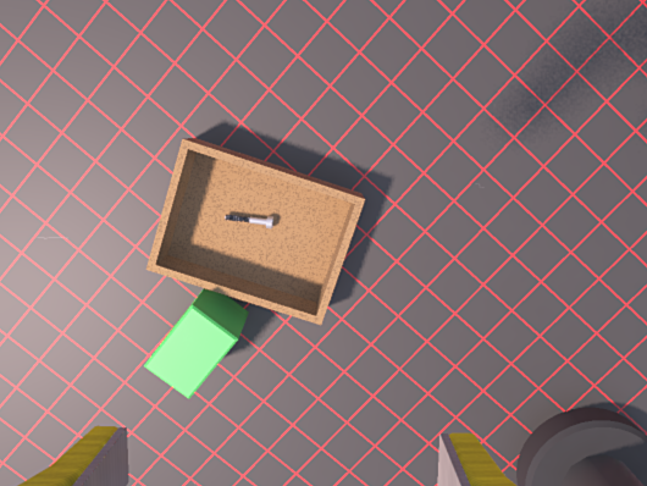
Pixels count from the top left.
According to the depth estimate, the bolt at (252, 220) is 0.344 metres from the camera.
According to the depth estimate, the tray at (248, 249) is 0.354 metres from the camera.
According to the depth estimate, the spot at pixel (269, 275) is 0.357 metres from the camera.
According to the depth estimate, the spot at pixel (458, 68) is 0.335 metres from the camera.
